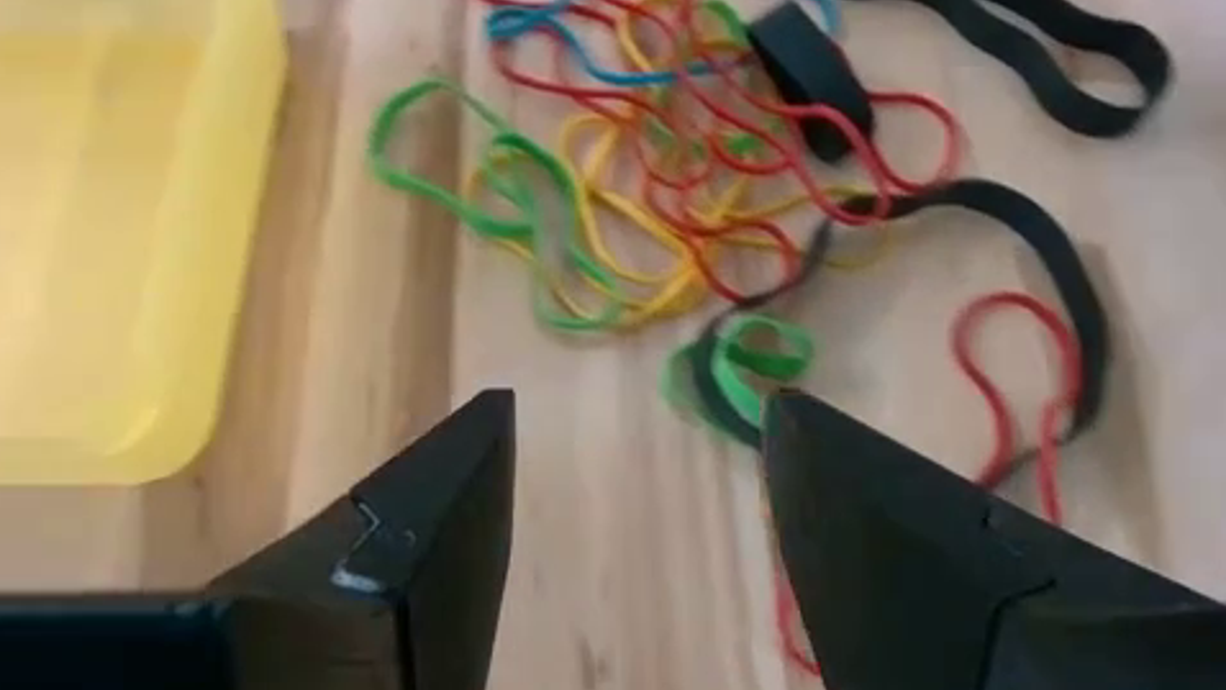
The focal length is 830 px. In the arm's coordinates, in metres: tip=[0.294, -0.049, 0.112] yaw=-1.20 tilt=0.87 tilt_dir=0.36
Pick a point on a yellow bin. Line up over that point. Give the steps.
Yellow bin: at (19, 34)
Spot straight below the gripper: (615, 599)
Offset right in the image ≈ -0.216 m
Offset up in the image ≈ 0.195 m
Image right, in the arm's axes = (cos(yaw), sin(yaw)) = (cos(-1.20), sin(-1.20)) = (0.362, -0.932)
Image up, in the arm's axes = (-sin(yaw), cos(yaw)) = (0.932, 0.362)
Move = offset right × image right + offset up × image up = -0.216 × (0.362, -0.932) + 0.195 × (0.932, 0.362) = (0.104, 0.272) m
Target = tip + move = (0.294, -0.049) + (0.104, 0.272) = (0.398, 0.223) m
Length of the move = √(0.104² + 0.272²) = 0.291 m
Lined up already (within 0.02 m)? 0.291 ≥ 0.02, so no
